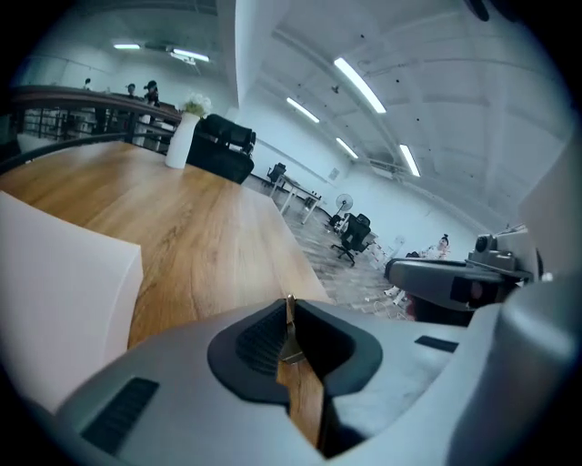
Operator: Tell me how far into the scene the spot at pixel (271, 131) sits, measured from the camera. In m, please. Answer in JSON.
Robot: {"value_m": 4.49}
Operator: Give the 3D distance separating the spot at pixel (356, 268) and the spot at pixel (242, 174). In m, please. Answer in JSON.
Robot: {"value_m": 2.99}
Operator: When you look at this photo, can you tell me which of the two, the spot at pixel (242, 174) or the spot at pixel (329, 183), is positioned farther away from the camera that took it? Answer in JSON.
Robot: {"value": "spot at pixel (329, 183)"}
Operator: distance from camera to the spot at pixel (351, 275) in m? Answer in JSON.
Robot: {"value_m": 2.46}
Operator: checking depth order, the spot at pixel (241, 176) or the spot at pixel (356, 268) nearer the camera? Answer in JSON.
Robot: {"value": "spot at pixel (241, 176)"}
